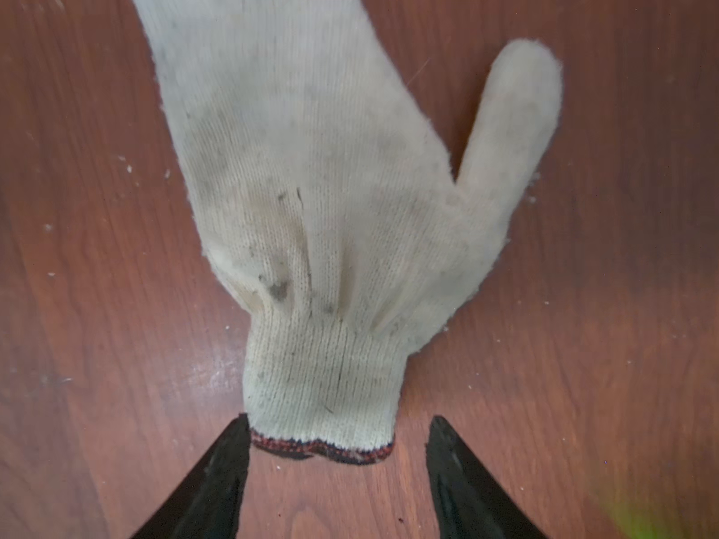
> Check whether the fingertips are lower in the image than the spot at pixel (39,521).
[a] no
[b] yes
a
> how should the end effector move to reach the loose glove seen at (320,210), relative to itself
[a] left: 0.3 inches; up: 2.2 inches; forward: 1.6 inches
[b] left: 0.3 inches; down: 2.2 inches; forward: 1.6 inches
a
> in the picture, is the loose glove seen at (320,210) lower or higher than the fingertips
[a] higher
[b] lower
a
